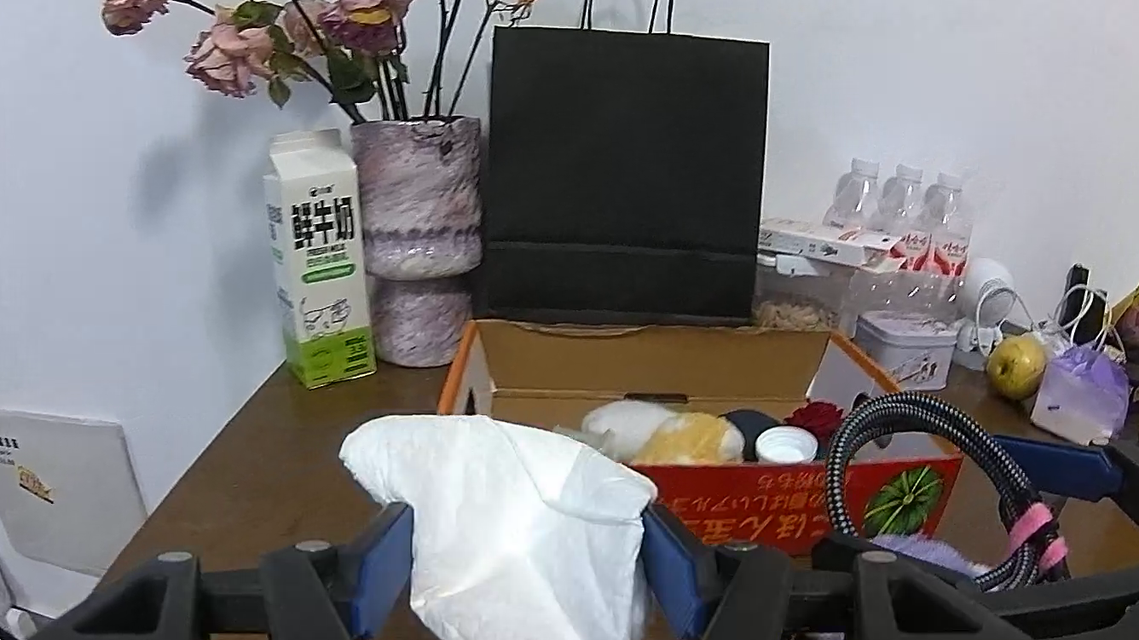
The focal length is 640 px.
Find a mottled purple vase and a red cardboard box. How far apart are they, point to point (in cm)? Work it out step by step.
Mottled purple vase: pixel (415, 169), depth ≈ 54.9 cm
Red cardboard box: pixel (543, 376), depth ≈ 56.5 cm
Offset across the image ≈ 21.9 cm
Depth offset = 56.5 − 54.9 = 1.6 cm
Straight-line distance = √(offset across the image² + depth offset²) = √(21.9² + 1.6²) = 22.0 cm
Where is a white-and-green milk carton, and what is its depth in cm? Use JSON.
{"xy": [311, 180], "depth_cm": 52.2}
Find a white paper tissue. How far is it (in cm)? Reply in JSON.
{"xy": [529, 584], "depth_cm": 13.2}
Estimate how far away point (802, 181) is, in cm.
66.1
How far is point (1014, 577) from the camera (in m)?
0.153
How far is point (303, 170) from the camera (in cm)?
52.2
